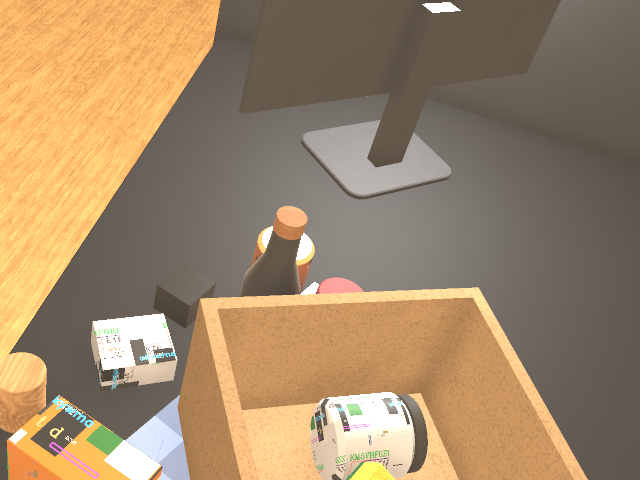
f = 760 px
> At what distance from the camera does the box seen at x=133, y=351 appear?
31.7 inches
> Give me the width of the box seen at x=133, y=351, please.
3.2 inches
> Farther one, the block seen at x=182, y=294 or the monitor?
the monitor
